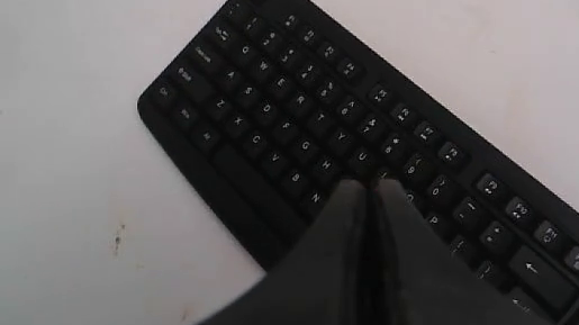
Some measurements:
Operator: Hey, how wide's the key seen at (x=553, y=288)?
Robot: 1.6 centimetres
